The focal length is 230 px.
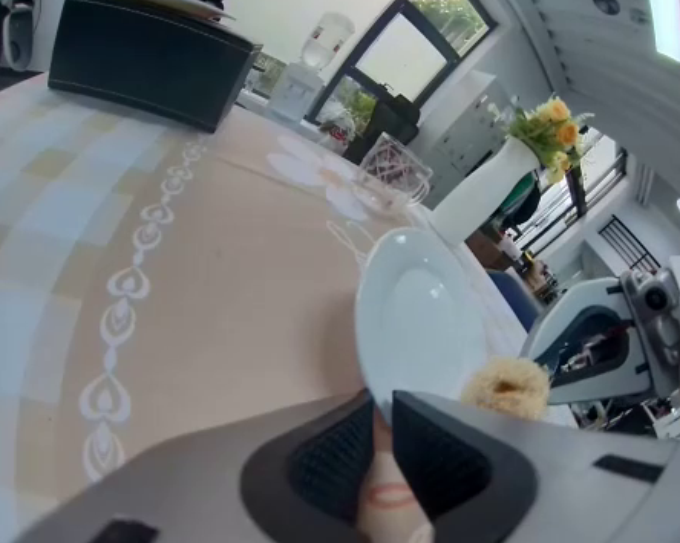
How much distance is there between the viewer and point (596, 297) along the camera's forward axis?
0.344 feet

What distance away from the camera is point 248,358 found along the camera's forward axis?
99 millimetres

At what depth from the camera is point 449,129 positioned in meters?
1.746

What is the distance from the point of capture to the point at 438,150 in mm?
1921

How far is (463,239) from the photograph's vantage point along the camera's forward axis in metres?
0.428

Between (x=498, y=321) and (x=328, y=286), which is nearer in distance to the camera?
(x=328, y=286)

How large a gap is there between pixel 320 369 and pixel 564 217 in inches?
174.03

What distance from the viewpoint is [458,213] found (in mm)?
402

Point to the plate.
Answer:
(420, 311)

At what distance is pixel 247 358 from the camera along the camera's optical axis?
0.323ft

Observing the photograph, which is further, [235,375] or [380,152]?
[380,152]

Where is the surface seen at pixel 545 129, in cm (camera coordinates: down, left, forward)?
(-23.5, -30.8, 23.8)

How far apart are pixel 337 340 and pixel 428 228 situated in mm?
335

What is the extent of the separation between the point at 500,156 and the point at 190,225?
469 millimetres

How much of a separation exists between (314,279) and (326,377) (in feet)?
0.217

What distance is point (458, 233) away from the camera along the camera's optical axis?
16.41 inches

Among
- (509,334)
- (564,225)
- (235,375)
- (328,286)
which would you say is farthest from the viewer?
(564,225)

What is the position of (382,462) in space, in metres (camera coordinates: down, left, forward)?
(0.096, -0.017, 0.092)
